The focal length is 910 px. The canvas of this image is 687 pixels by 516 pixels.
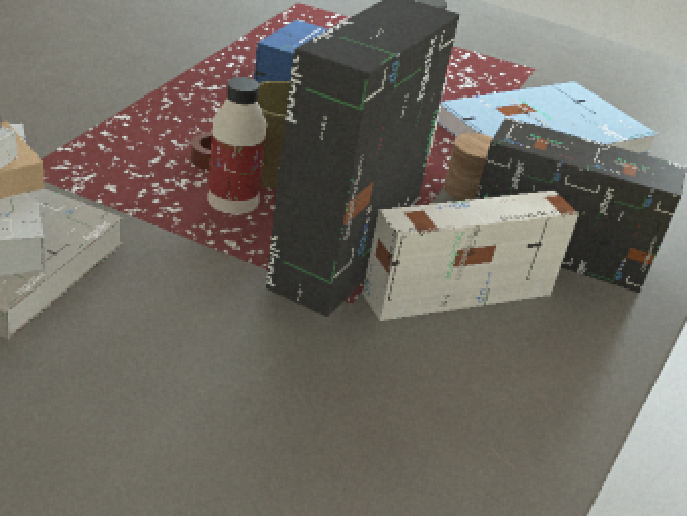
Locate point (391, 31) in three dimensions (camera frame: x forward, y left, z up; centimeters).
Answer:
(71.7, -3.7, 17.7)

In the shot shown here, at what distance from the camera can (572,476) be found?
0.670 metres

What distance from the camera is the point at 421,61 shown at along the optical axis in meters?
0.732

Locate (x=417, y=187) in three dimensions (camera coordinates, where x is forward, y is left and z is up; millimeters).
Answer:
(857, -68, 66)

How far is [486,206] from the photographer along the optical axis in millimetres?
786

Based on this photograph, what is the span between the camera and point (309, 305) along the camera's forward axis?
778 millimetres

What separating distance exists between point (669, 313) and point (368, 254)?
28.2 cm

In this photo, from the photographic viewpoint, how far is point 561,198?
81.5cm

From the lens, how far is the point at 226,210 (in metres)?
0.882

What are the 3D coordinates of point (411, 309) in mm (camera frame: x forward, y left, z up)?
(789, -58, -44)

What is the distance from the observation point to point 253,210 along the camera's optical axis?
895 mm

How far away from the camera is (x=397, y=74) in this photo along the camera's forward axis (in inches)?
27.35

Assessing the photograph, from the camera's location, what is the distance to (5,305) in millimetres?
684
